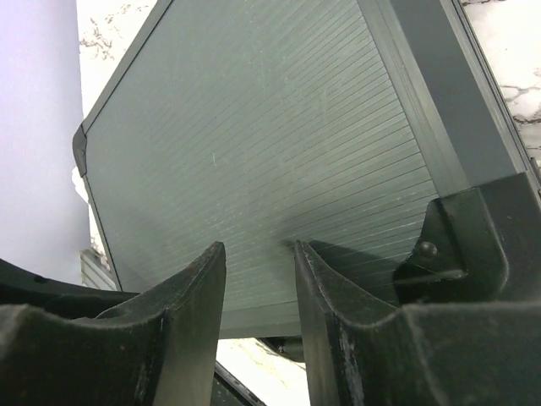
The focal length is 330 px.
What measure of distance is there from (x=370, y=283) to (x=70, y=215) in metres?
0.633

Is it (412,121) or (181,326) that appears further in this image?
(412,121)

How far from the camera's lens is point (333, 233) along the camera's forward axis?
139 millimetres

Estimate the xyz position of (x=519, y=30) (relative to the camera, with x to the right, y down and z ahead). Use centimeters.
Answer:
(12.4, -8.8, 16.5)

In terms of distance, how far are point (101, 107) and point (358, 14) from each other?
0.222 meters

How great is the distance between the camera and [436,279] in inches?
4.43

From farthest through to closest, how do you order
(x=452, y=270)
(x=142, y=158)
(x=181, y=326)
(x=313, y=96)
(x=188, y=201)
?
(x=142, y=158)
(x=188, y=201)
(x=313, y=96)
(x=452, y=270)
(x=181, y=326)

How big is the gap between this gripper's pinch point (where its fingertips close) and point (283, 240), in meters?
0.015

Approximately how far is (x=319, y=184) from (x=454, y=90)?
2.33 inches

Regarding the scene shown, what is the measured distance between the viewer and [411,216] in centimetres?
11.5

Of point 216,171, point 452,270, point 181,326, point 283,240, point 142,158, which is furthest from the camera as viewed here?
point 142,158

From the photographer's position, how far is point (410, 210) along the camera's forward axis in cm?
11.5

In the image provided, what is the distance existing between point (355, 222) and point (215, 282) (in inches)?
2.31

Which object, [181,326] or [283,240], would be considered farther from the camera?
[283,240]

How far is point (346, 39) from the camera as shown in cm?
12.1

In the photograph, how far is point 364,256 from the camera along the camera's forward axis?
0.130 meters

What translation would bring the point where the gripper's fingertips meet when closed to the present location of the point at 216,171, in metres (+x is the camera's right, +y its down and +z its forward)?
(-0.025, -0.038, 0.033)

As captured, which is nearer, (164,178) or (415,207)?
(415,207)

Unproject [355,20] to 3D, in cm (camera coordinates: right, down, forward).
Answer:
(2.9, -6.6, 11.8)

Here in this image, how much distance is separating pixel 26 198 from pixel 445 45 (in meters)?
0.647

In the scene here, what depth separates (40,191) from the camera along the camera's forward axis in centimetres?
56.0

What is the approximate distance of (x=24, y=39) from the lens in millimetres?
485

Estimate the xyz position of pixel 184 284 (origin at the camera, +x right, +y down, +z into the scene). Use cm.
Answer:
(-2.5, 2.2, 9.3)

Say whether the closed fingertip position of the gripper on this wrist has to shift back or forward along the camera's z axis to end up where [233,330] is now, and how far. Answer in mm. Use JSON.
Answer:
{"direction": "forward", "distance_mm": 50}

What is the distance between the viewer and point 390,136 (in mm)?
116

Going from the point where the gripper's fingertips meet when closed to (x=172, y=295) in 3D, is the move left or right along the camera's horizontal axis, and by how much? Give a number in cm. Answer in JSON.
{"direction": "left", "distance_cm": 2.0}

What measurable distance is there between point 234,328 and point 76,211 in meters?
0.543
